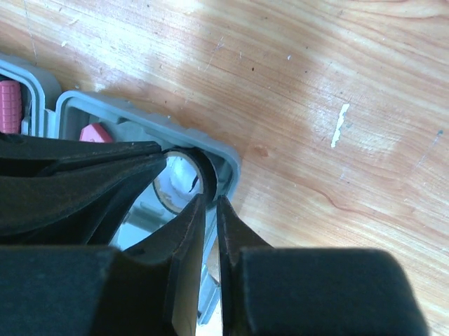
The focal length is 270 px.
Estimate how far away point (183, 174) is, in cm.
16.5
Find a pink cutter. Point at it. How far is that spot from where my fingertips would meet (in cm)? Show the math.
Where the fingertips would meet: at (210, 202), depth ~ 14.9 cm
Pink cutter: at (92, 133), depth ~ 18.0 cm
Forward = object depth - fingertip depth = 18.0 - 14.9 = 3.1 cm
Right of the fingertips ~ -7.9 cm
Down from the fingertips ~ -4.1 cm
Total distance = sqrt(forward**2 + right**2 + down**2) = sqrt(3.1**2 + (-7.9)**2 + (-4.1)**2) = 9.4 cm
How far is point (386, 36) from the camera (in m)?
0.135
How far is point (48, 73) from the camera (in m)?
0.183
